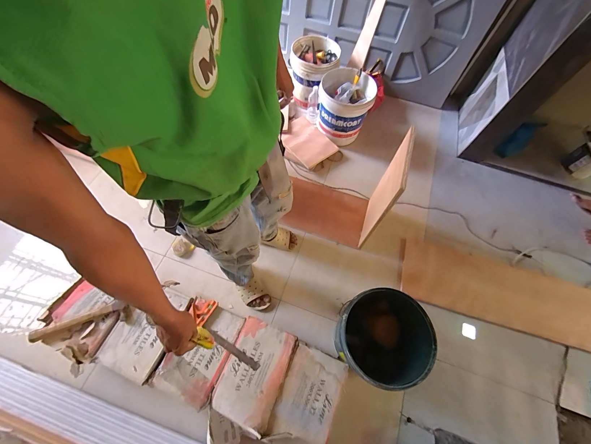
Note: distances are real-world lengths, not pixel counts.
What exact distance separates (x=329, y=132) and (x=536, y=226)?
1307mm

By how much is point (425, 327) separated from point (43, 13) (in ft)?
3.418

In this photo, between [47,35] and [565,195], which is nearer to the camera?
[47,35]

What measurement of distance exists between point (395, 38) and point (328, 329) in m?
1.752

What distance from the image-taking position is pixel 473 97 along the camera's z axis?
1801mm

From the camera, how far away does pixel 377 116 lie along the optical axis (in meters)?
1.805

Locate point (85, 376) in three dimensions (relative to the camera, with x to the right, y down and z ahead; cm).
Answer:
(-83.8, 61.7, 104.1)

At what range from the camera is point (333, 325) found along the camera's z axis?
3.775ft

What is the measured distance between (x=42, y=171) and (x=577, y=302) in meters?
1.798

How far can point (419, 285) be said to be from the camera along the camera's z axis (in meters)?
1.246

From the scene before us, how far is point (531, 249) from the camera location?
1.371 metres

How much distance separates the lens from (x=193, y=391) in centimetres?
89.8

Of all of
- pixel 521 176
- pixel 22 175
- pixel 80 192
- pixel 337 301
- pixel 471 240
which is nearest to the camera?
pixel 22 175

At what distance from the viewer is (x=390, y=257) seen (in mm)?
1330

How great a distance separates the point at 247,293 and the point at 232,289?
115 mm

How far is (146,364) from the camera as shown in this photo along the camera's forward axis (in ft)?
2.997

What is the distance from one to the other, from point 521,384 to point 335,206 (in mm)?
1107

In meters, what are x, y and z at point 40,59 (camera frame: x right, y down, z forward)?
(-0.128, -0.081, 0.131)

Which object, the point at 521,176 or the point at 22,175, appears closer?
the point at 22,175

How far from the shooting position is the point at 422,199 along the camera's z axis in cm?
154.3

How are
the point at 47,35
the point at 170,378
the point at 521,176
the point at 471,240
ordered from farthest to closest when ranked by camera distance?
the point at 521,176 → the point at 471,240 → the point at 170,378 → the point at 47,35

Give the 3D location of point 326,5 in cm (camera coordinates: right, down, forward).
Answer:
(18.9, -134.0, 161.8)

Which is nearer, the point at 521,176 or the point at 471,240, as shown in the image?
the point at 471,240
